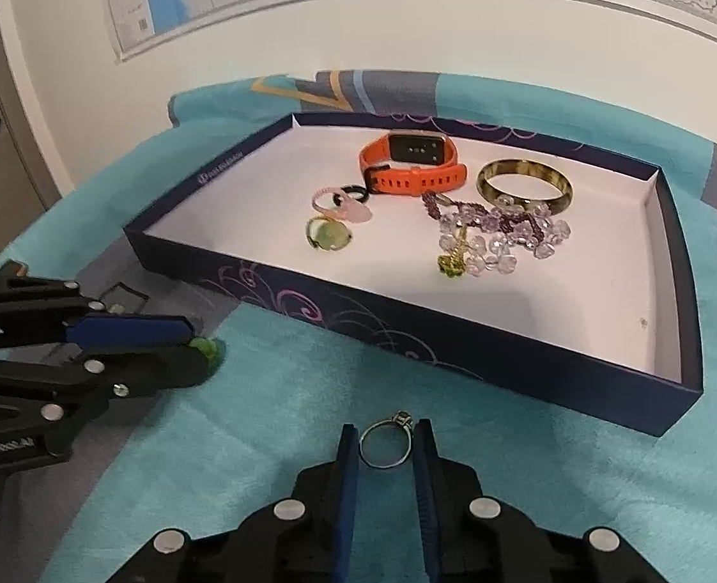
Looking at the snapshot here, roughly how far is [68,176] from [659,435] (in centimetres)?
156.6

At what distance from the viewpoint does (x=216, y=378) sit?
0.158m

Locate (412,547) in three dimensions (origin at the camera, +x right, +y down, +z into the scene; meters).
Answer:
(0.016, 0.077, 0.099)

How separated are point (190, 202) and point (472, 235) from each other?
189 millimetres

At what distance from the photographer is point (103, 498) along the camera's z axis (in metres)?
0.119

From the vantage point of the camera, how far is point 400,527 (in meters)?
0.104

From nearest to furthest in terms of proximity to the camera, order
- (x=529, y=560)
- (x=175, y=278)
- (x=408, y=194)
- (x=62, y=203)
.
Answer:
(x=529, y=560) → (x=175, y=278) → (x=408, y=194) → (x=62, y=203)

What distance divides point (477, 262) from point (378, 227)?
0.061 metres

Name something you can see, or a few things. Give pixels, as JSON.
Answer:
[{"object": "thin silver ring", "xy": [386, 445]}]

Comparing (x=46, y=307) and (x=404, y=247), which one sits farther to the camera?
(x=404, y=247)

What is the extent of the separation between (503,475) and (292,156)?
0.286 meters

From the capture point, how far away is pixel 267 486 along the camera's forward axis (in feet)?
0.393

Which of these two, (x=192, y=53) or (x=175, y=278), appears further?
(x=192, y=53)

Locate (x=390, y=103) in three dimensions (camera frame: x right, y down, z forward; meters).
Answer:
(0.030, -0.190, 0.361)

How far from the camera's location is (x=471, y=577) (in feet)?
0.191

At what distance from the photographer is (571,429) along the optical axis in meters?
0.117

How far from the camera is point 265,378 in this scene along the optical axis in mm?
154

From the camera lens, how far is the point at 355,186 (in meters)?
0.247
